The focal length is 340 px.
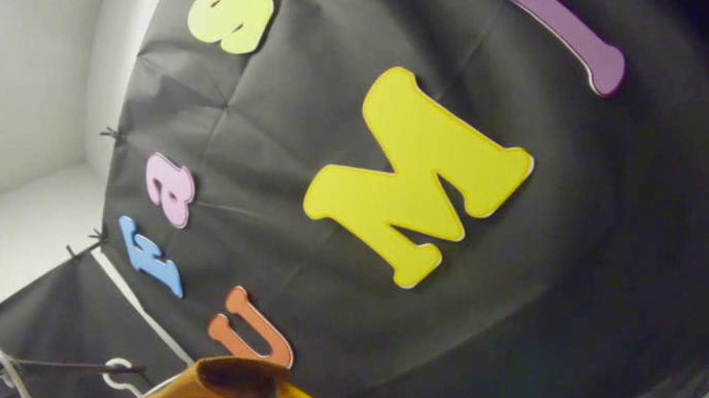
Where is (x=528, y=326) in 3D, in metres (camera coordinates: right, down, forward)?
(0.333, 0.233, 0.507)

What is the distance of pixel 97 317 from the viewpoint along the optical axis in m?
0.886

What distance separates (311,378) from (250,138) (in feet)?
2.200

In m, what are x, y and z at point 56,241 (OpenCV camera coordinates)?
(-1.838, 0.234, 1.463)

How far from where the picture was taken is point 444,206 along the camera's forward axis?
1.779 feet

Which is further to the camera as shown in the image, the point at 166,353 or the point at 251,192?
the point at 166,353

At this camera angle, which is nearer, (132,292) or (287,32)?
(287,32)

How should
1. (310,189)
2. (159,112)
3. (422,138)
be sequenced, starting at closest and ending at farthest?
(422,138), (310,189), (159,112)

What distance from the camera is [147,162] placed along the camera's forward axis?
0.867 metres

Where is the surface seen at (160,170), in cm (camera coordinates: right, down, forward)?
(-54.5, -10.9, 84.1)

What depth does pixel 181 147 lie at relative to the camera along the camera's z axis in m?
0.794

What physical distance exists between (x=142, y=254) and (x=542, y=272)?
114.6 cm

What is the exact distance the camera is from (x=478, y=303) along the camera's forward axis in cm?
54.1

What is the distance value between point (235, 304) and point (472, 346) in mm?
588

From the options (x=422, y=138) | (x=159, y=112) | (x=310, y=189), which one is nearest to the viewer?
(x=422, y=138)

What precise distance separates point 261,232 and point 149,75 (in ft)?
2.087

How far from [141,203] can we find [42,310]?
0.689 metres

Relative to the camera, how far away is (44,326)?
2.474 feet

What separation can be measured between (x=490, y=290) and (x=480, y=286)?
0.064 ft

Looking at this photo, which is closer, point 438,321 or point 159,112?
point 438,321

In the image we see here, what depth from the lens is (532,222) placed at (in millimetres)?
492

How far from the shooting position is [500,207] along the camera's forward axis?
0.507 m

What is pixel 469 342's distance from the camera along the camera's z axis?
55.4cm
